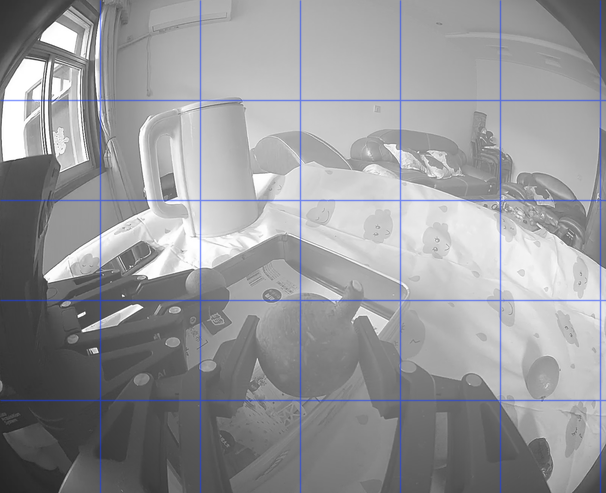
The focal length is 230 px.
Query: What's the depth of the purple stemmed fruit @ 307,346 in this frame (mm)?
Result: 83
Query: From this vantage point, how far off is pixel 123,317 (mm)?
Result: 195
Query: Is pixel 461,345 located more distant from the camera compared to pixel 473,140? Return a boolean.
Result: False
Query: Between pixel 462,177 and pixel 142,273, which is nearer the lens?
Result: pixel 142,273
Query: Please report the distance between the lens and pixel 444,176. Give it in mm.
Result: 2175
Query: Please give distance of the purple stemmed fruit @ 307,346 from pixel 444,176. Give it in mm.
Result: 2791
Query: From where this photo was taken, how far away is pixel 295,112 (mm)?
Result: 2053
